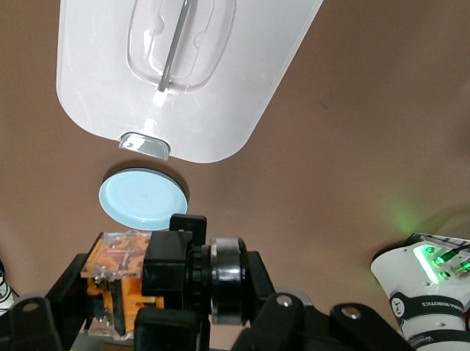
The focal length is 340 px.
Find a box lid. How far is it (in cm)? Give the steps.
Position in the image: (259, 35)
Opposite edges: (58, 46), (299, 46)
Size in the image = 299 − 58 = 241 px
True size ≈ 24.8 cm
Depth = focal length × true size ÷ size in the image = 340 × 24.8 ÷ 241 = 35.0 cm
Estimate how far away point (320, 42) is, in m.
0.487
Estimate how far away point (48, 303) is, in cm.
11.3
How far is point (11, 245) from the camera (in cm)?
88.0
